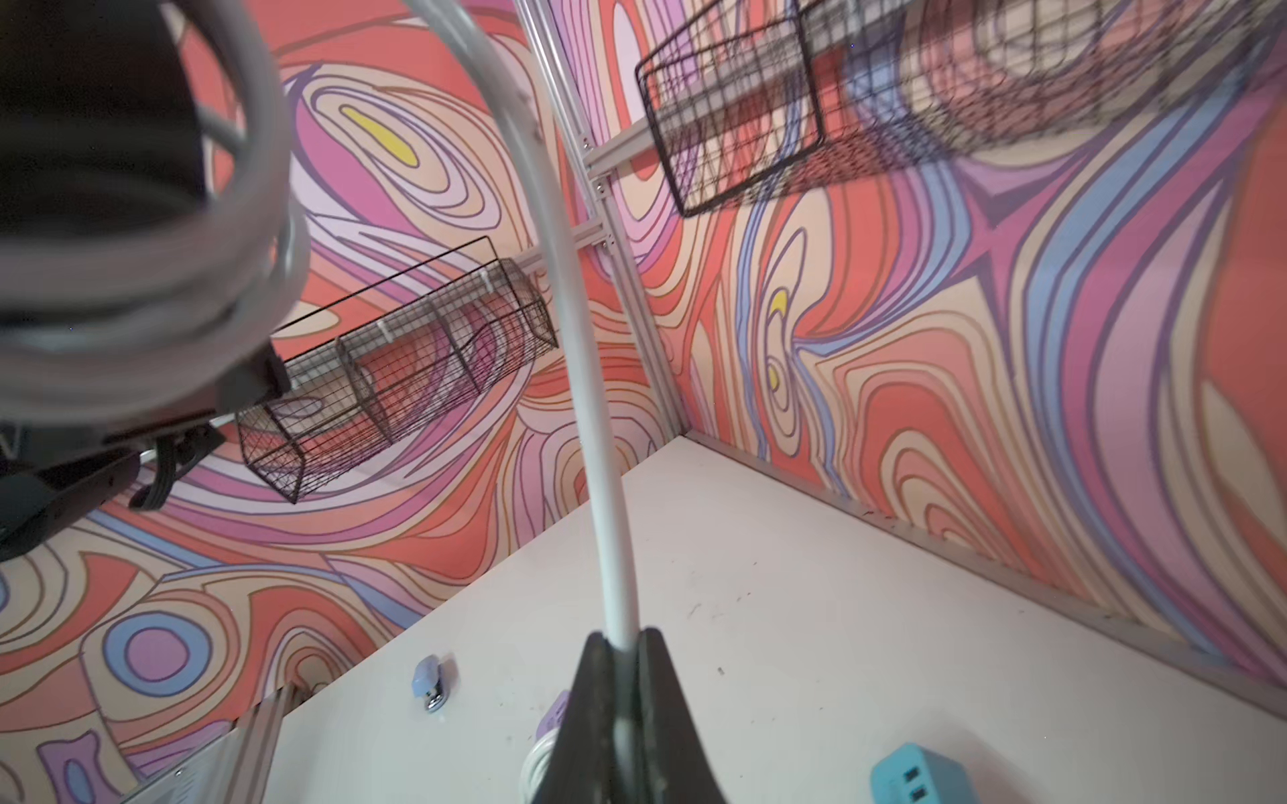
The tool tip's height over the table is 32.2 centimetres.
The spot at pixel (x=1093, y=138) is 32.5 centimetres above the table.
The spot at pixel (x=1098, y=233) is 26.8 centimetres above the table.
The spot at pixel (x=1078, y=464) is 9.7 centimetres above the table.
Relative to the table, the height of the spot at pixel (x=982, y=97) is 36.4 centimetres.
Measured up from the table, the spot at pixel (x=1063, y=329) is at 20.5 centimetres.
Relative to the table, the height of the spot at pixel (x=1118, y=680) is 0.0 centimetres.
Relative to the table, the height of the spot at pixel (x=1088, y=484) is 8.3 centimetres.
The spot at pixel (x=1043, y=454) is 9.9 centimetres above the table.
